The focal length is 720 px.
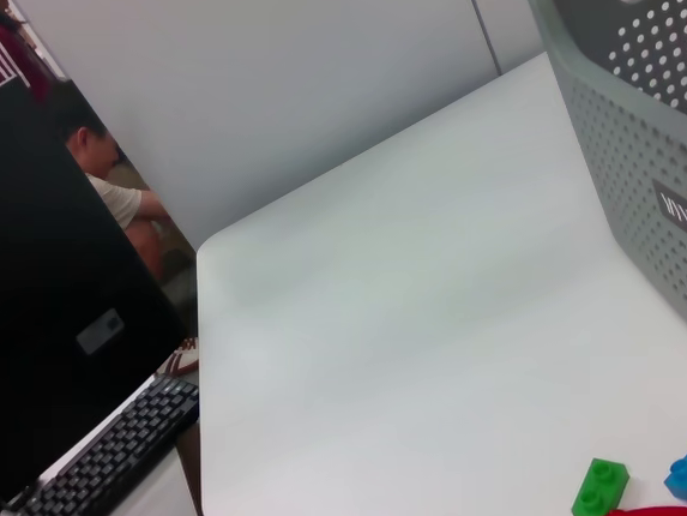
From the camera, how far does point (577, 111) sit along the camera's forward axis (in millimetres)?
391

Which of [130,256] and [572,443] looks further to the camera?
[130,256]

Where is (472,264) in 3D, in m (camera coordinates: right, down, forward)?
(0.093, 0.005, 0.524)

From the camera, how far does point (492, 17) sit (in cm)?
74.5

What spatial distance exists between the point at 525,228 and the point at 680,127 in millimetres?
258

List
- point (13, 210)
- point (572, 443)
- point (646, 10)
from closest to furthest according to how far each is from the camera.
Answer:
1. point (572, 443)
2. point (646, 10)
3. point (13, 210)

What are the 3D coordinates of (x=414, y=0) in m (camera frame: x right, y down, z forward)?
(0.070, -0.255, 0.726)

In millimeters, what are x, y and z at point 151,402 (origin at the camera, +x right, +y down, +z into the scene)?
(-238, 180, 908)

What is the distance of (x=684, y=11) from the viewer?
1.441ft

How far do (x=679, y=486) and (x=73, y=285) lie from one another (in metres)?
0.603

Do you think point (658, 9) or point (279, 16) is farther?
point (279, 16)

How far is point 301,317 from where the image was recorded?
575 mm

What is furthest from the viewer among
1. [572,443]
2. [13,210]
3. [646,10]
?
[13,210]

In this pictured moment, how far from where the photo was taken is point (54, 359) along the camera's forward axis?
751 millimetres

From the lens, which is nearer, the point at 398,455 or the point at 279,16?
the point at 398,455

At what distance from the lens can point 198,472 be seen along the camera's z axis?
80.9 centimetres

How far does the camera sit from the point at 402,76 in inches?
30.00

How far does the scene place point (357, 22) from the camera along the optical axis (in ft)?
2.392

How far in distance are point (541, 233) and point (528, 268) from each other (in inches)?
1.43

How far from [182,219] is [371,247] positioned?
297mm

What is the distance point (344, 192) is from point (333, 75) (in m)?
0.132

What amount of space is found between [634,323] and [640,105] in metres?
0.160

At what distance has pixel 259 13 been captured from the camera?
712 mm
